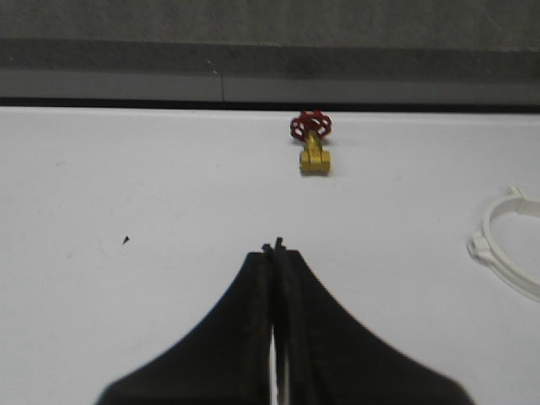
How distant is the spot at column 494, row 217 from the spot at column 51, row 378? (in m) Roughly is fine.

0.44

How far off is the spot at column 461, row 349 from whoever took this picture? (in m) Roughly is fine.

0.34

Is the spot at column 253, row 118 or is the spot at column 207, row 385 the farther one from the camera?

spot at column 253, row 118

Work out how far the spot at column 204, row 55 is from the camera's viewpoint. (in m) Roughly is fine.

0.52

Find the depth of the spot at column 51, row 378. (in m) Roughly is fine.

0.31

